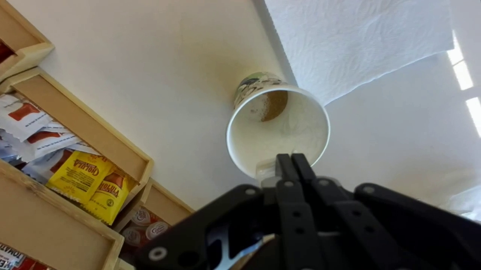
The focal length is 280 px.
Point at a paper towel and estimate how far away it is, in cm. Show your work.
Location: (351, 39)
Endpoints: (285, 52), (439, 52)
Apparent span = 439 - 285 = 154 px
Physical span ≈ 18.4 cm
Depth = focal length * physical span / apparent span = 280 * 18.4 / 154 = 33.5 cm
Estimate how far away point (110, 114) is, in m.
0.342
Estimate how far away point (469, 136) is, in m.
0.389
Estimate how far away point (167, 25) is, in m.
0.295
